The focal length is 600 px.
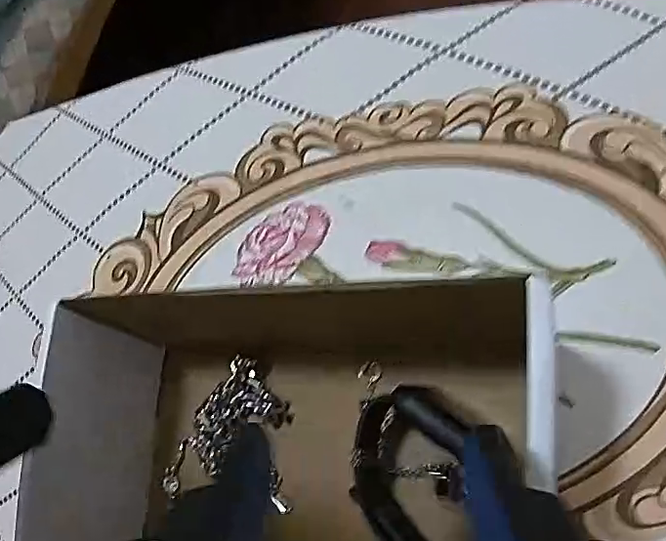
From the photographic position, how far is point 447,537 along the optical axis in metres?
0.193

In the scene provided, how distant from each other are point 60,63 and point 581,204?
1.673 feet

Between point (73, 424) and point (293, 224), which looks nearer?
point (73, 424)

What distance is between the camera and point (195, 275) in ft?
0.930

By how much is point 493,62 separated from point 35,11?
18.21 inches

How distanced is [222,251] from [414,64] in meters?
0.128

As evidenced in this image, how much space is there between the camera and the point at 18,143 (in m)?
0.403

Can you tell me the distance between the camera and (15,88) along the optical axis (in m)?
0.482

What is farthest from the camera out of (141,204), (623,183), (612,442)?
(141,204)

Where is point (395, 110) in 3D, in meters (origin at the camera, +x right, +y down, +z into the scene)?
(0.028, -0.074, 0.271)

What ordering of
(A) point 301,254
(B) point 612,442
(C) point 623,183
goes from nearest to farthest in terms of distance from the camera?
(B) point 612,442, (C) point 623,183, (A) point 301,254

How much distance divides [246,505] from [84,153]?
316 millimetres

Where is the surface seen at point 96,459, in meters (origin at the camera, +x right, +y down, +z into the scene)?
(-0.097, 0.076, 0.224)

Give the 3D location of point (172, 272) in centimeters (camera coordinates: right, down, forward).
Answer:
(-7.9, 0.1, 29.0)

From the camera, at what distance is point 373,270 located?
24.6 centimetres

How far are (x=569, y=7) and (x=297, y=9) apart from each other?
32.79 inches

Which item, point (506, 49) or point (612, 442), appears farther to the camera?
point (506, 49)

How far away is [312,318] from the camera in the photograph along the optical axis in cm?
19.7

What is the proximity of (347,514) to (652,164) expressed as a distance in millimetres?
180

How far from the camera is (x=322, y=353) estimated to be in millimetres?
234

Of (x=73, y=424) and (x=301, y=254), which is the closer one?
(x=73, y=424)

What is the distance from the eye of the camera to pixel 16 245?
1.174 feet

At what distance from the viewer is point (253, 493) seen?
0.348 feet
